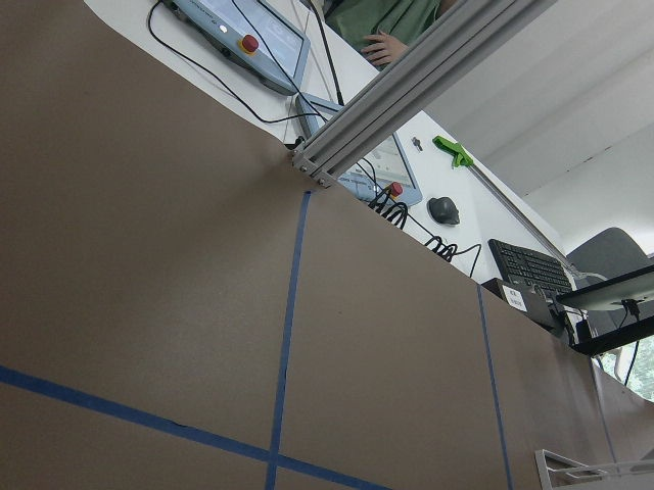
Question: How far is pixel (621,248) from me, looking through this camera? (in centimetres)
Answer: Roughly 201.7 centimetres.

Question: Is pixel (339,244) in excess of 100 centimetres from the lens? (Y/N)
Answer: N.

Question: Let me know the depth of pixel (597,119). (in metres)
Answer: Roughly 2.207 metres.

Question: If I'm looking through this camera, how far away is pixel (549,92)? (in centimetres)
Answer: Roughly 248.2 centimetres.

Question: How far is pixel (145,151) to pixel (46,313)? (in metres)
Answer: Roughly 0.203 metres.

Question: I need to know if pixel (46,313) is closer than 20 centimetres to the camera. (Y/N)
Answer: N.

